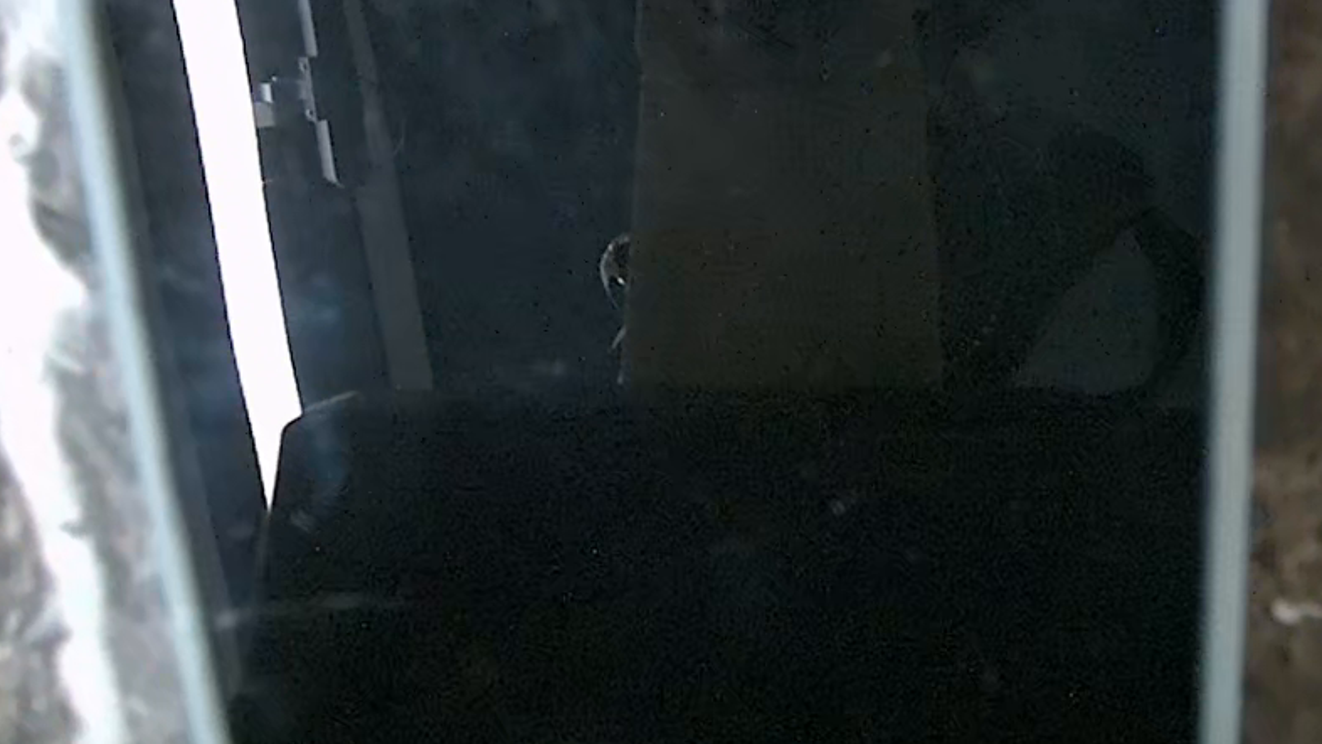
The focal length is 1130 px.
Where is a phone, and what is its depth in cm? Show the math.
Pixel: (670, 83)
Edges: (147, 488), (1247, 480)
Apparent size = sqrt((1247 - 147)^2 + (488 - 480)^2) = 1100 px
Real size ≈ 8.2 cm
Distance from the camera = focal length * real size / apparent size = 1130 * 8.2 / 1100 = 8.4 cm
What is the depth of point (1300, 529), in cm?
8.9
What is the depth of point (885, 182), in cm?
8.1
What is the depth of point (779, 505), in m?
0.084
